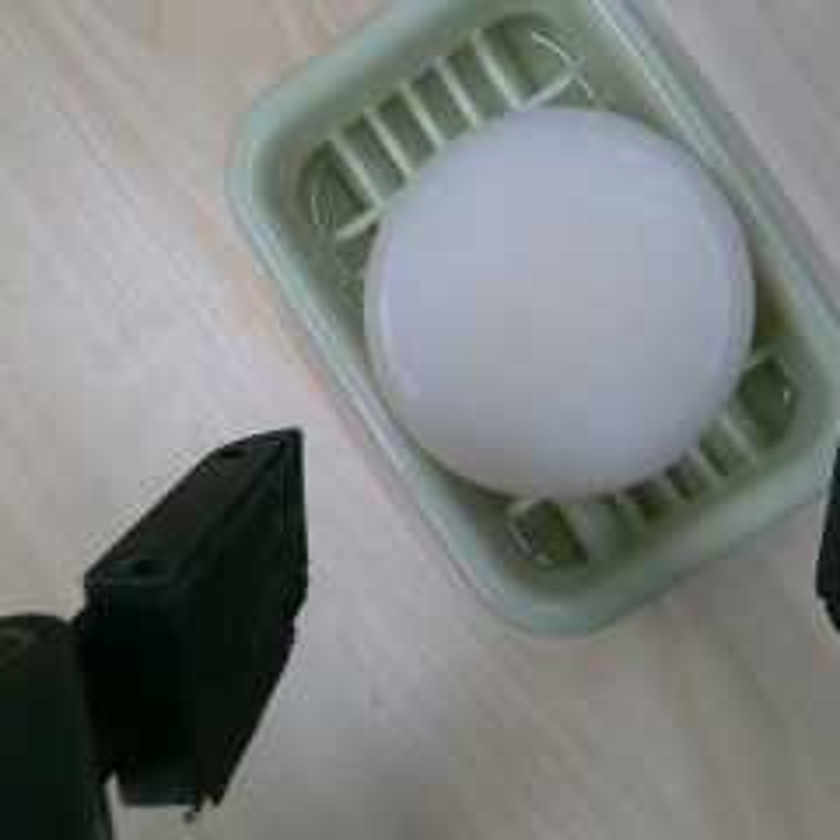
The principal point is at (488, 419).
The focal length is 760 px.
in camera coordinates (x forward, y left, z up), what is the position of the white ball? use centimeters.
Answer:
(12.0, -1.1, 2.3)
